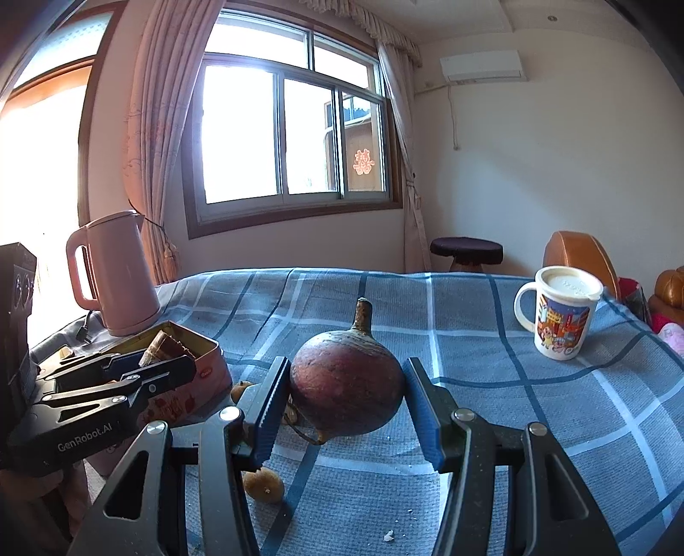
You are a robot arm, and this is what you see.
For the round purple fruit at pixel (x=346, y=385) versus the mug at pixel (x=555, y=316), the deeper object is the mug.
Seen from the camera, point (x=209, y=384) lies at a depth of 23.1 cm.
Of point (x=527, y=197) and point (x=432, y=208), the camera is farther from point (x=432, y=208).
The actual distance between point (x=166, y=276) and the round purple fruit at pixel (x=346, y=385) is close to 112.0 cm.
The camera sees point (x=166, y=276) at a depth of 91.8 cm.
